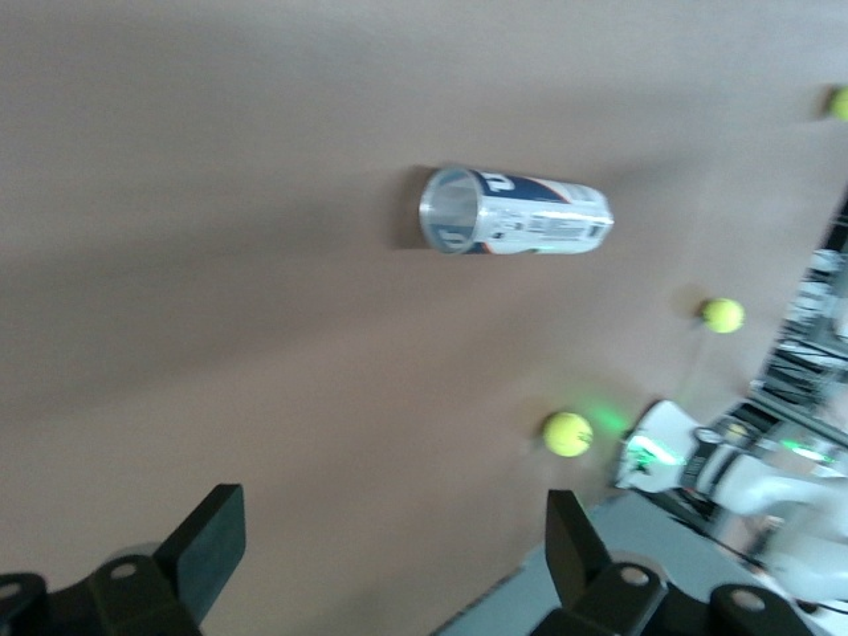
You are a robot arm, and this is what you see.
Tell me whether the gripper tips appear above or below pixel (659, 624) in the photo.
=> Above.
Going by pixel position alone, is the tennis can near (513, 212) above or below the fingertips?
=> Above.
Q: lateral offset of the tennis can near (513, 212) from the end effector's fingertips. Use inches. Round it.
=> 3 in to the right.
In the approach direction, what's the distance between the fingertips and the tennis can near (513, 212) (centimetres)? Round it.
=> Around 30 cm.
